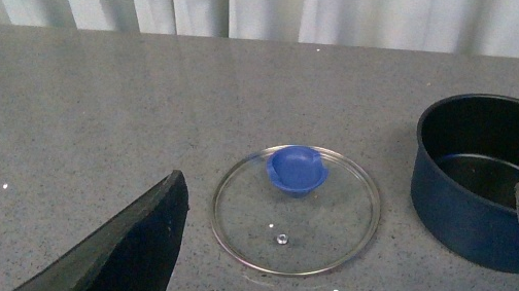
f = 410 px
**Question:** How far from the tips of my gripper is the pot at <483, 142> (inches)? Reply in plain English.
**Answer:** Approximately 16.2 in.

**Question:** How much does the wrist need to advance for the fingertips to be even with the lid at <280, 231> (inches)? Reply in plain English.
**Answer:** 7.8 in.

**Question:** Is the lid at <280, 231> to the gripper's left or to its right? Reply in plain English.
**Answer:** Left, that's it.

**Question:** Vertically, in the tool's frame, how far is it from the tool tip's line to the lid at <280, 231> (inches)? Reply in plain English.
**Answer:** 9.1 in down.

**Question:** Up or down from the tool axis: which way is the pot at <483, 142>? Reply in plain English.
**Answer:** It's down.

